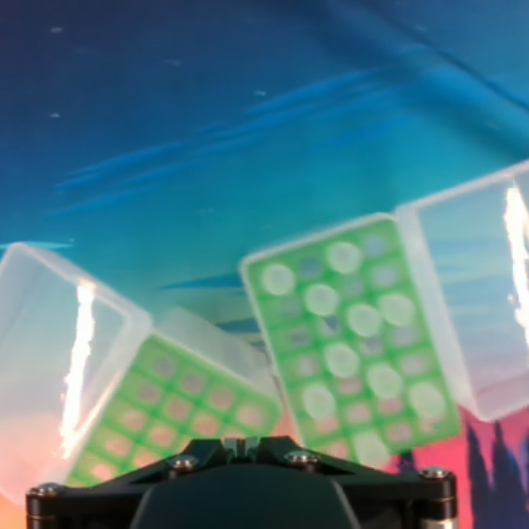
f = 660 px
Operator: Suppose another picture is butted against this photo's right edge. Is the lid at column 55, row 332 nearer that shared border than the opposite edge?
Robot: No.
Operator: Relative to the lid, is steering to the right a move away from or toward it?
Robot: Away from.
